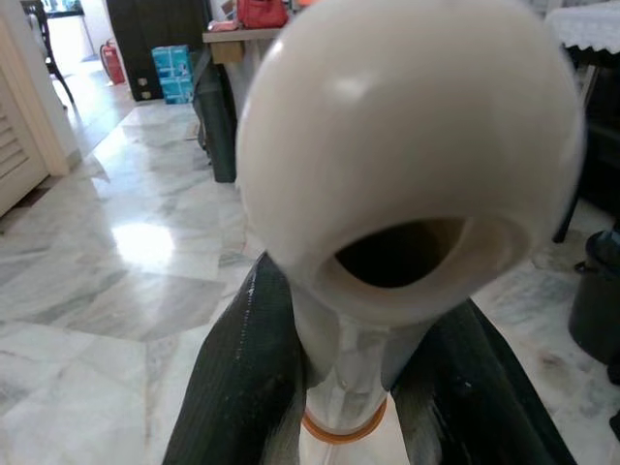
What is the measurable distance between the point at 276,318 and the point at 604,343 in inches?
45.95

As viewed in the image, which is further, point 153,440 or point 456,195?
point 153,440

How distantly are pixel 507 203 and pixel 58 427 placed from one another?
3.821ft

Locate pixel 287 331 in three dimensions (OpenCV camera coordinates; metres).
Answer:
(-0.004, 0.016, 0.063)

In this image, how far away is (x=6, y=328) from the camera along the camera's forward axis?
119.3cm

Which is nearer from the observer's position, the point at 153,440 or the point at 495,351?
the point at 495,351

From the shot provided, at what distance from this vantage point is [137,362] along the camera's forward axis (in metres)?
1.055

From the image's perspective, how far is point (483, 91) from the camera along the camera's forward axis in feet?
0.148

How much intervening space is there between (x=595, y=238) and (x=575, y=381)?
0.352 meters

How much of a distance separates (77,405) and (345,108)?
117.3 cm

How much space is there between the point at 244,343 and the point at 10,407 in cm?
124.1

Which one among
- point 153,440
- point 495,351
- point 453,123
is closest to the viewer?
point 453,123

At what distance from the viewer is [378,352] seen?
5.9 cm

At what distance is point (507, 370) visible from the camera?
64mm

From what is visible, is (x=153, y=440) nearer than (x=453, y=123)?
No

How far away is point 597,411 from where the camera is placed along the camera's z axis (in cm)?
87.8

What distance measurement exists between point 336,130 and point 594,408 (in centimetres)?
112.7

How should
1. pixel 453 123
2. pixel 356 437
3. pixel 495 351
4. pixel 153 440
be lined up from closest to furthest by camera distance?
pixel 453 123
pixel 495 351
pixel 356 437
pixel 153 440

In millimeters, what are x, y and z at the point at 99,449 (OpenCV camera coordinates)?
(-479, 488, 871)

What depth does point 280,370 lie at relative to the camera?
5.9 centimetres

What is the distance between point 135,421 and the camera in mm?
919

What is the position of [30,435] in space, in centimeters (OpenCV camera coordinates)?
(-65.5, 47.1, 90.4)

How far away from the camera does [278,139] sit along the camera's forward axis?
50 mm
